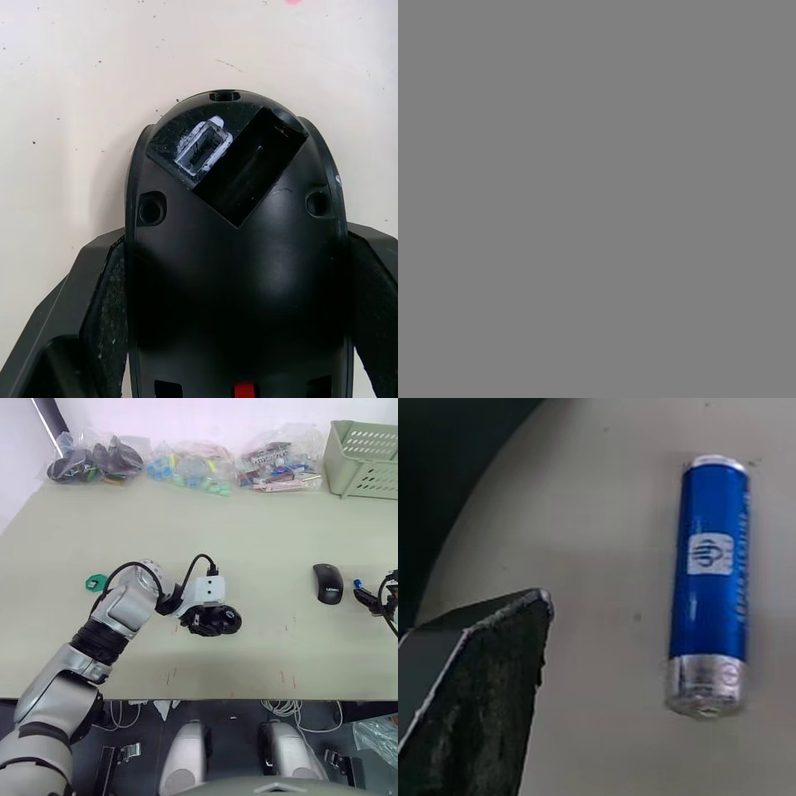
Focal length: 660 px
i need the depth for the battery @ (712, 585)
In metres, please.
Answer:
About 0.119 m.
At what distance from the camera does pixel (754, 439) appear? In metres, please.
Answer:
About 0.136 m.
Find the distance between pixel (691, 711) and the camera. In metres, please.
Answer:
About 0.113 m.
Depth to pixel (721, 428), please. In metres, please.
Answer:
About 0.138 m.
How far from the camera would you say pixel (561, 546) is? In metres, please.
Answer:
About 0.132 m.
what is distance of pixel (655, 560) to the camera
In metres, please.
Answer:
About 0.128 m.
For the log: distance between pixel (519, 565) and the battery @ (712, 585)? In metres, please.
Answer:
About 0.038 m.
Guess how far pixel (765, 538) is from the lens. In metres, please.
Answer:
About 0.126 m.
